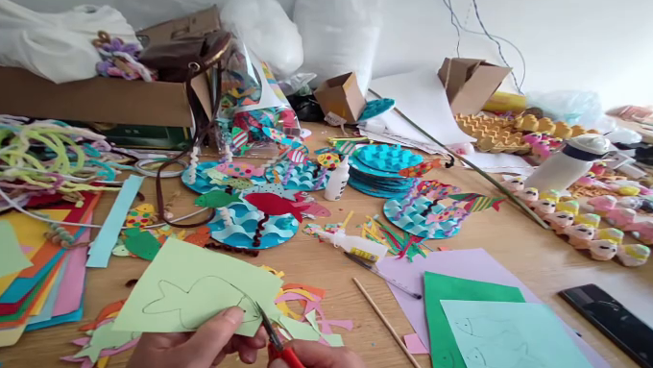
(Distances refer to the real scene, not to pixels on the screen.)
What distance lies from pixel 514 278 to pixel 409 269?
0.171m

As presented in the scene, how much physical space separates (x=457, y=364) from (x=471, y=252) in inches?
9.64

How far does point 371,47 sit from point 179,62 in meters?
0.655

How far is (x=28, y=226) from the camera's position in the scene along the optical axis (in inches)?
15.06

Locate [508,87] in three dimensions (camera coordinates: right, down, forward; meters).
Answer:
(0.787, -0.534, 1.442)

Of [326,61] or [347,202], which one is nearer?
[347,202]

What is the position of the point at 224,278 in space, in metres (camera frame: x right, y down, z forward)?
(-0.069, 0.085, 0.191)

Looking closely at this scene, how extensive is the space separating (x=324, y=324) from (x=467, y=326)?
181 millimetres

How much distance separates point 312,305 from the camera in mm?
342

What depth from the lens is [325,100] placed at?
88.3 cm

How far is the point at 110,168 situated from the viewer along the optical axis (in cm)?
50.9

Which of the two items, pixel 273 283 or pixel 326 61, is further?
pixel 326 61

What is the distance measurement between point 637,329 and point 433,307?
295 mm

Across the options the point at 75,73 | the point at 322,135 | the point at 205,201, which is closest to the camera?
the point at 205,201

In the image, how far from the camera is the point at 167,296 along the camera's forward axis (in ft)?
0.562

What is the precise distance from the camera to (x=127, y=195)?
1.540ft

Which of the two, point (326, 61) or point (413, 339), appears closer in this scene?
point (413, 339)

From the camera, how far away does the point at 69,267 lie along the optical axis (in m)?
0.338

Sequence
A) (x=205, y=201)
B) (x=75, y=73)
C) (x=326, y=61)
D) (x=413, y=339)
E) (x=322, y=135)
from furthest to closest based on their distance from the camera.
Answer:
(x=326, y=61), (x=322, y=135), (x=75, y=73), (x=205, y=201), (x=413, y=339)

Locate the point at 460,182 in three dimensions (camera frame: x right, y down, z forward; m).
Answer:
(0.318, 0.001, 0.739)

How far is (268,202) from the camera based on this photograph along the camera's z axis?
0.387 m

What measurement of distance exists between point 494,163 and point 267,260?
2.411ft

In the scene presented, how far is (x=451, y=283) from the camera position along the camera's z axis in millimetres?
411
